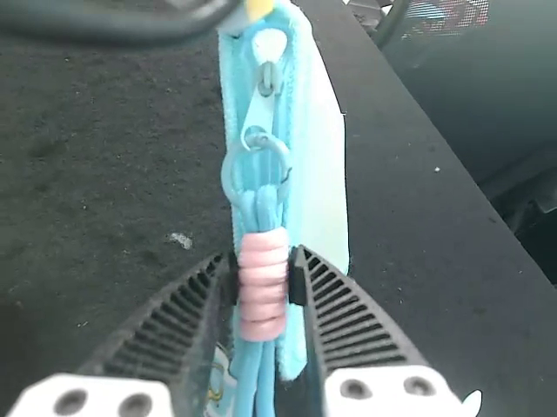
Query: what's the real distance the spot at (x=214, y=198) to the turquoise zipper slider at (x=268, y=52)
(in mm) No need to be exact. Tell me briefly.
Result: About 186 mm apart.
Query: what's the real distance the spot at (x=208, y=98) to the spot at (x=155, y=187)
(in mm) No need to be exact. Tell me briefly.
Result: About 115 mm apart.
Query: what's the real distance the spot at (x=30, y=102) to the spot at (x=500, y=224)
(in mm) No need to be exact. Tell me briefly.
Result: About 448 mm apart.
Query: what's the real distance the spot at (x=47, y=99) to the spot at (x=513, y=215)
(in mm) No need to be exact. Tell me briefly.
Result: About 748 mm apart.
Query: what is distance of the turquoise zipper slider at (x=268, y=52) to the camera
(in mm) No need to be exact. Tell me briefly.
Result: Approximately 129 mm.
